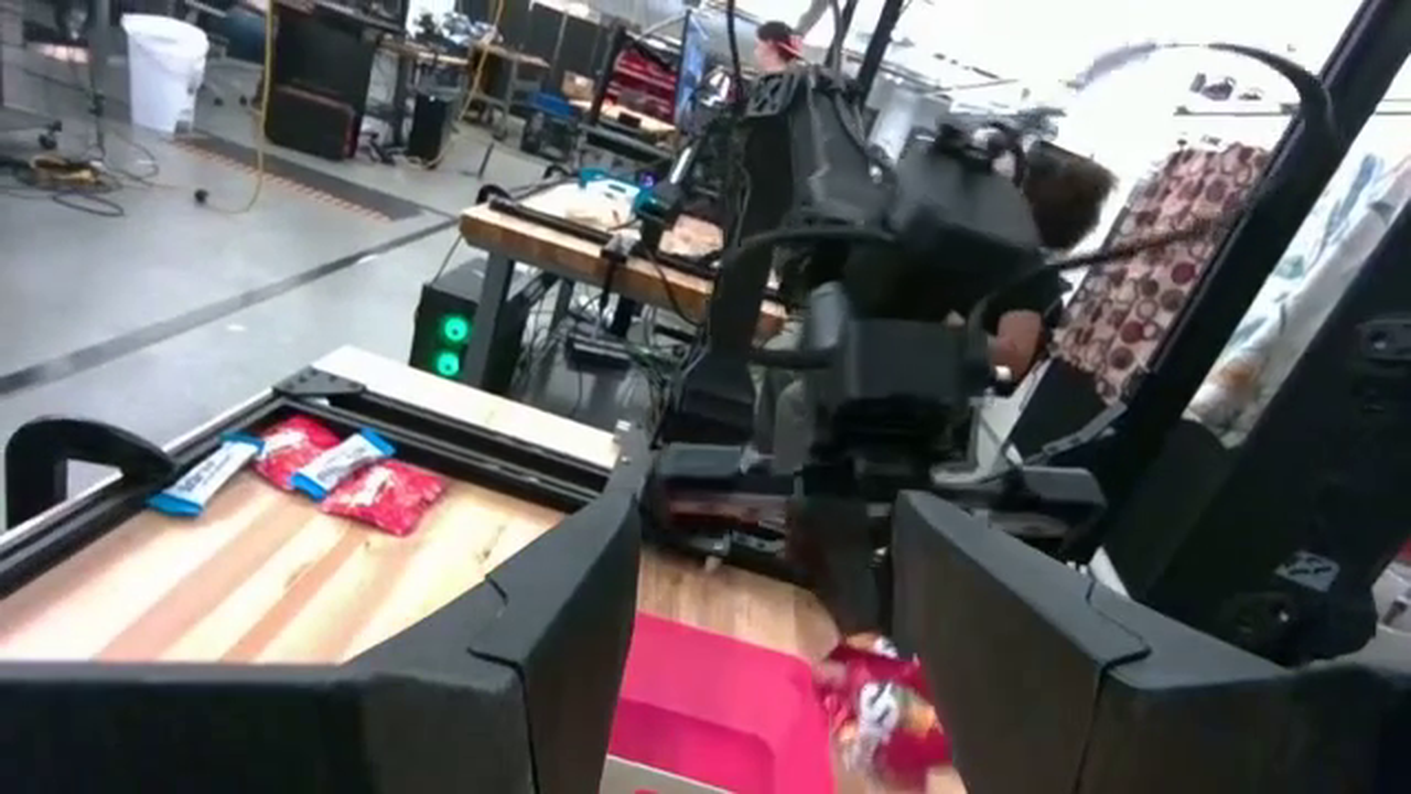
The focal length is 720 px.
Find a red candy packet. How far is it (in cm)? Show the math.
Location: (384, 497)
Opposite edges: (345, 481), (429, 509)
Span in pixels = √((429 − 345)² + (509 − 481)²) = 89 px
Actual span ≈ 7.3 cm
Distance from the camera = focal length × actual span ÷ span in pixels = 720 × 7.3 ÷ 89 = 59.1 cm
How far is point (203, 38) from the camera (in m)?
4.15
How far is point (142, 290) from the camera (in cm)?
257.8
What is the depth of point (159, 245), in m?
2.93
